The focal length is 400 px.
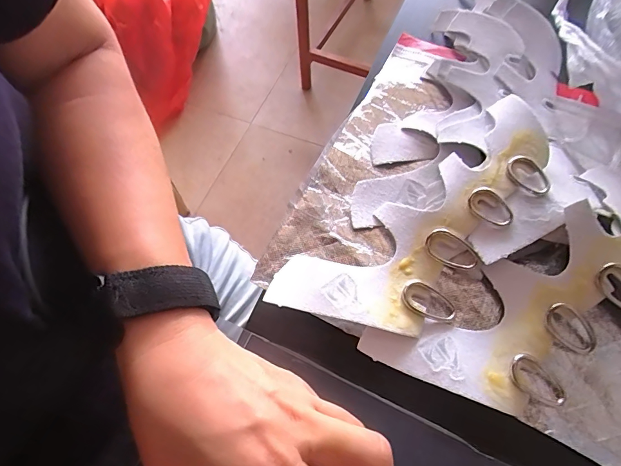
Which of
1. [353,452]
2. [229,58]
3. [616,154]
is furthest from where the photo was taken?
[229,58]

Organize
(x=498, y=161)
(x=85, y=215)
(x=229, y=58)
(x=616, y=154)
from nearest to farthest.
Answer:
(x=85, y=215) < (x=498, y=161) < (x=616, y=154) < (x=229, y=58)

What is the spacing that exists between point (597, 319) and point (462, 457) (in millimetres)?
117

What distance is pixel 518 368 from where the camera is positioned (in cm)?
22.2

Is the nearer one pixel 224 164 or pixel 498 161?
pixel 498 161

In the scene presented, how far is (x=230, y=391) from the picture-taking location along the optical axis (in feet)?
0.564

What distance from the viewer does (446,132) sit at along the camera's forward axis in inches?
11.29

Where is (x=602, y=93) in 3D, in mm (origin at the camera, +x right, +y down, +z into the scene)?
(207, -99, 281)

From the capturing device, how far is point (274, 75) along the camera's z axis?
130.2cm

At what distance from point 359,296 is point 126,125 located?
0.553ft

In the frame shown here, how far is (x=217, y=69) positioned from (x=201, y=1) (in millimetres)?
224

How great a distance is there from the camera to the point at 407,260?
0.826 ft

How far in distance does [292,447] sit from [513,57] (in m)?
0.313

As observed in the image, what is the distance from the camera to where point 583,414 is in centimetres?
21.7

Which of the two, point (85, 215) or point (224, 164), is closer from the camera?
point (85, 215)

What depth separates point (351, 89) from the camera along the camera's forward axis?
47.45 inches

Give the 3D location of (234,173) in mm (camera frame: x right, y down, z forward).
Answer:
(-225, -177, 1178)

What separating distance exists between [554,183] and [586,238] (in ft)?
0.132

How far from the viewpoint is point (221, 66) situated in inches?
53.60

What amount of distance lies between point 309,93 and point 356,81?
0.193 m

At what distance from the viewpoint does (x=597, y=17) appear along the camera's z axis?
11.69 inches

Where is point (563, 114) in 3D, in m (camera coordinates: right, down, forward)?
(0.193, -0.091, 0.302)

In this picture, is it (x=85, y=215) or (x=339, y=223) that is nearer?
(x=85, y=215)
